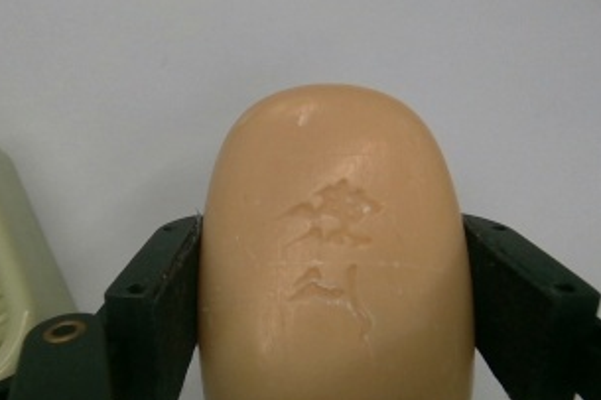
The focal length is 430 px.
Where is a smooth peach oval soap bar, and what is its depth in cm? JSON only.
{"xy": [335, 328], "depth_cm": 7.2}
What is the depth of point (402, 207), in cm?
7.9
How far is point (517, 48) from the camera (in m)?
0.222
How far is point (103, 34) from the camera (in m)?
0.228
